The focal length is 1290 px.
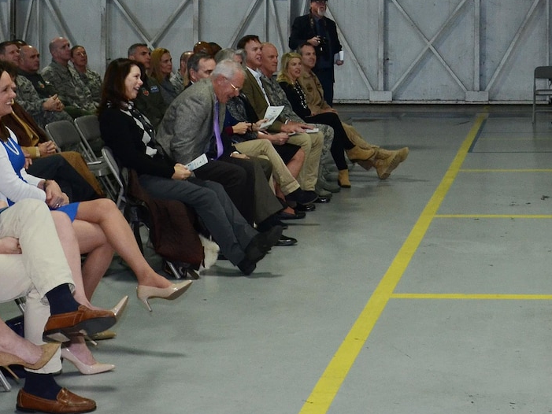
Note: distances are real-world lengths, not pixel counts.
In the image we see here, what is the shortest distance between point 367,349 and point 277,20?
15.6 m

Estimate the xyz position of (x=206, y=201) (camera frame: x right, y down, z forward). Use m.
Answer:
(-0.37, -0.03, 7.21)

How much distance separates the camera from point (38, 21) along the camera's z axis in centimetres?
2144

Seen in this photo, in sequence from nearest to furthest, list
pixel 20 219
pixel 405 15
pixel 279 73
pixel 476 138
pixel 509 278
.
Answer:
pixel 20 219
pixel 509 278
pixel 279 73
pixel 476 138
pixel 405 15

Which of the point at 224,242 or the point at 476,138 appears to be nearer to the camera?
the point at 224,242

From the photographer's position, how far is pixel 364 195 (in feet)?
34.2

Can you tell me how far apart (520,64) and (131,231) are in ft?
48.7

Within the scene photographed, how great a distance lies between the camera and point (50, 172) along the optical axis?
23.3ft

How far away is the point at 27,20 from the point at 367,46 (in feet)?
18.1

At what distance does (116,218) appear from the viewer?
238 inches

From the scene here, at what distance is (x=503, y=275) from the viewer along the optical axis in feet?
23.2

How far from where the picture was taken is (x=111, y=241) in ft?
19.8

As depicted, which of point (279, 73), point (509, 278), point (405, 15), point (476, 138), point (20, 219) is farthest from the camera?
point (405, 15)

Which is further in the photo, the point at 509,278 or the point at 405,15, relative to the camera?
the point at 405,15

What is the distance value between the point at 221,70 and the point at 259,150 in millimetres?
961

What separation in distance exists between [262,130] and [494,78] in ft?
37.8

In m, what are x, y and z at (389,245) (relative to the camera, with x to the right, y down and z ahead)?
(0.71, 0.25, 8.09)

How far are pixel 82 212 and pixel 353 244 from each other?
8.31ft

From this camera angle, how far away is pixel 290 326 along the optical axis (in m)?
6.06

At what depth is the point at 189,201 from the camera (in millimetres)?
7203

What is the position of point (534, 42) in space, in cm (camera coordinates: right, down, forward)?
(410, -263, 2019)

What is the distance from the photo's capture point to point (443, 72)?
20495 millimetres

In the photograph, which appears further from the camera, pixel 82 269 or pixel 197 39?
pixel 197 39
